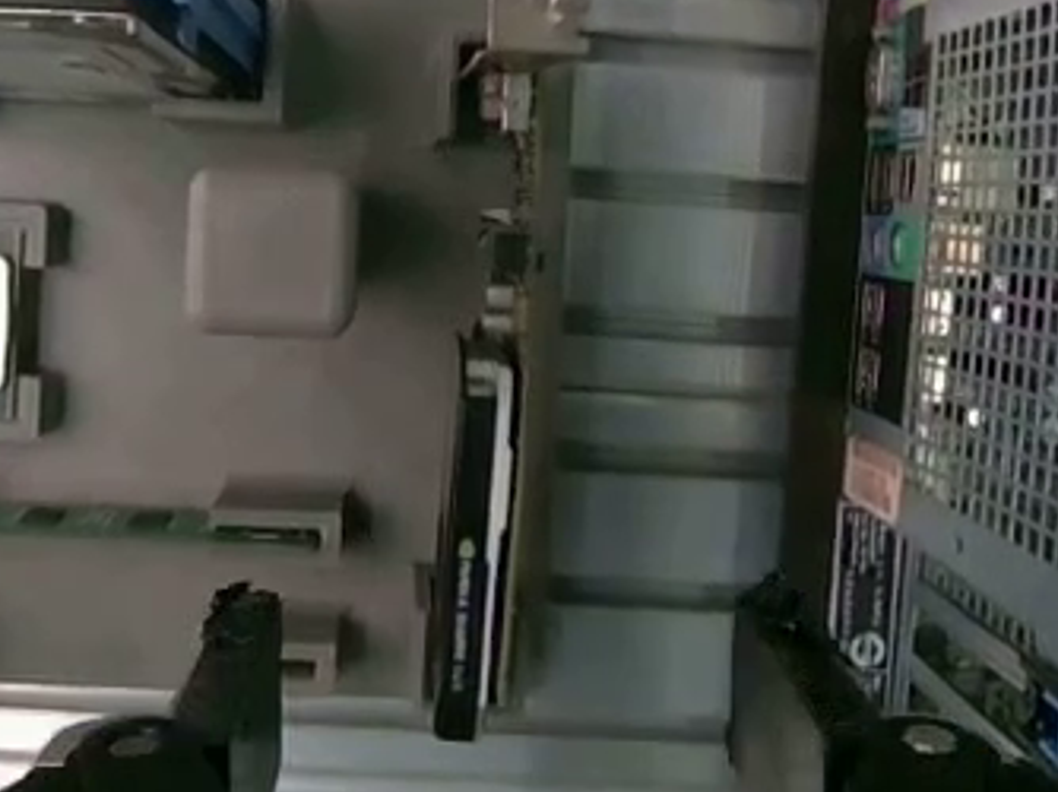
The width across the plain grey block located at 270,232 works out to 3 cm.
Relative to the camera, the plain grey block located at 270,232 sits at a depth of 21 cm.
